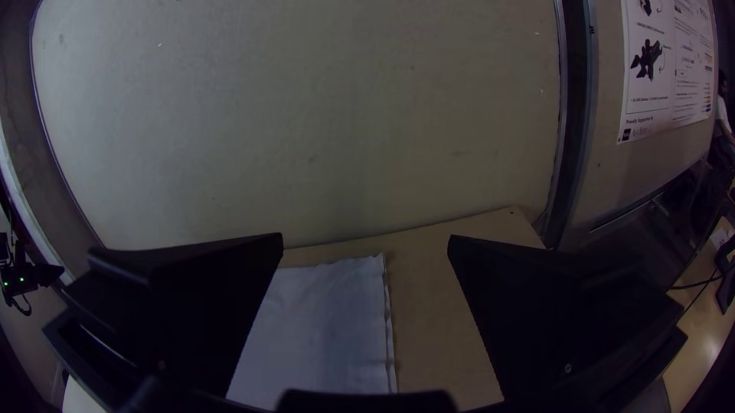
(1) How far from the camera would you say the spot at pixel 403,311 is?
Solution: I'd say 361 mm.
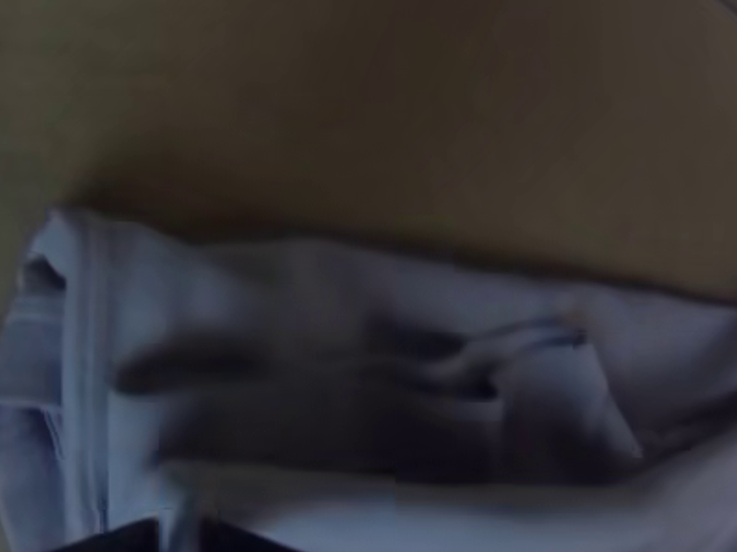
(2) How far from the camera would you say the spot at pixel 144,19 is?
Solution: I'd say 170 mm.
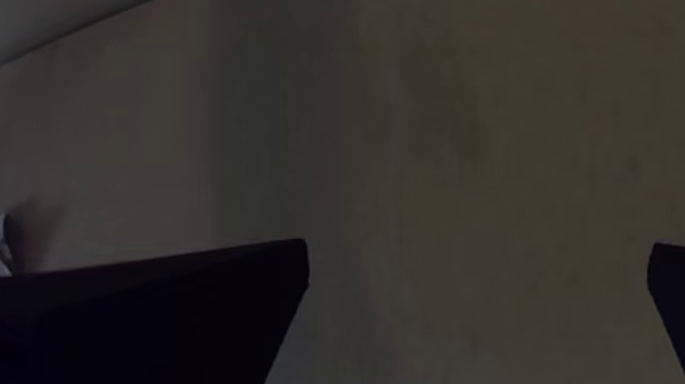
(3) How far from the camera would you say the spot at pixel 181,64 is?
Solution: I'd say 411 mm.
